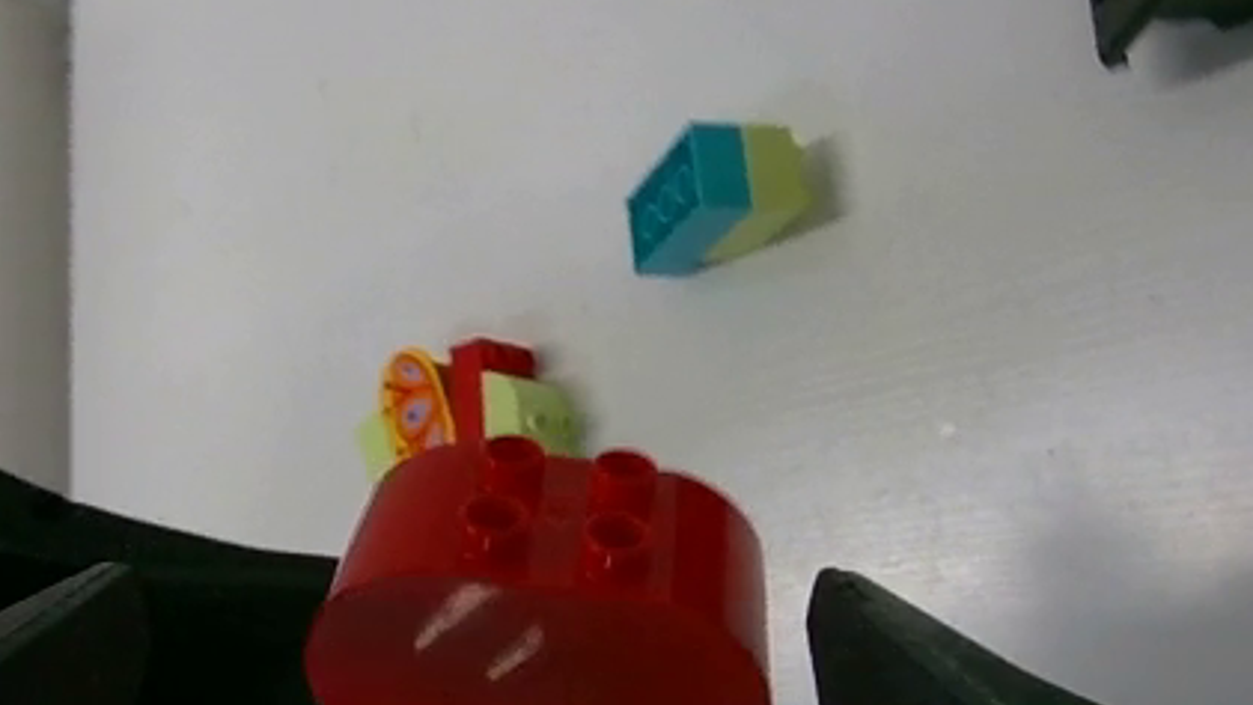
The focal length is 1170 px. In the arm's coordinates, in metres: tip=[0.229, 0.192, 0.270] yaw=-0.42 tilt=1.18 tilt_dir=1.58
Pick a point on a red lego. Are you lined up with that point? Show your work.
Red lego: at (540, 623)
Spot straight below the gripper: (471, 599)
Gap right in the picture ≈ 0.008 m
Gap up in the picture ≈ -0.002 m
Picture right, in the arm's axes = (cos(yaw), sin(yaw)) = (cos(-0.42), sin(-0.42)) = (0.913, -0.408)
Picture up, in the arm's axes = (-sin(yaw), cos(yaw)) = (0.408, 0.913)
Move = gap right × picture right + gap up × picture up = 0.008 × (0.913, -0.408) + (-0.002) × (0.408, 0.913) = (0.006, -0.005) m
Goal = tip + move = (0.229, 0.192) + (0.006, -0.005) = (0.235, 0.187) m
Distance to move = √(0.006² + (-0.005)²) = 0.008 m
Lined up (within 0.02 m)? 0.008 < 0.02, so yes
